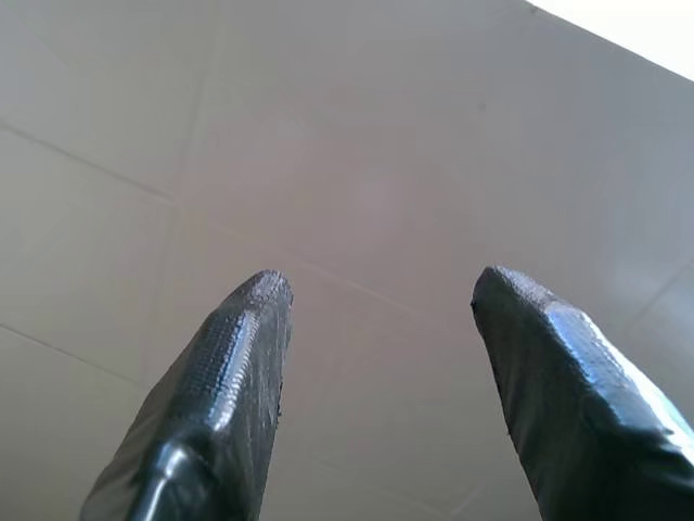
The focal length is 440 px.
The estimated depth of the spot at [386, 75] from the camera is 0.29 m.
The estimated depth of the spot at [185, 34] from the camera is 0.31 m.
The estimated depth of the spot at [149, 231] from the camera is 0.39 m.
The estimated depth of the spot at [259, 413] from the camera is 0.07 m.
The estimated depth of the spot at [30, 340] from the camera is 0.50 m.
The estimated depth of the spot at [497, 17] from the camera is 0.27 m.
